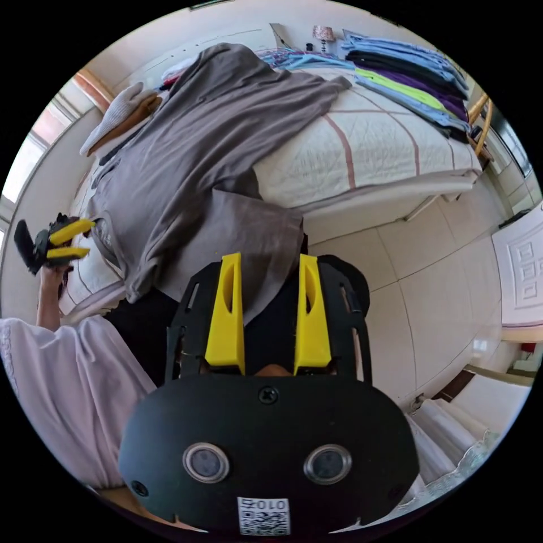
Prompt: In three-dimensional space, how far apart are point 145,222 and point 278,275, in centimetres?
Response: 28.1

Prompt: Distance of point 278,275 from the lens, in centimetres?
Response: 20.1

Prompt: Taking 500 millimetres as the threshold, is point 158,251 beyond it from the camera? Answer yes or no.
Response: no

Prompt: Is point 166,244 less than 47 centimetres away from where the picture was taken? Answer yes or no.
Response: yes

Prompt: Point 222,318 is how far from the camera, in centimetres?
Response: 7.3

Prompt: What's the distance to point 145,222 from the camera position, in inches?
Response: 9.6

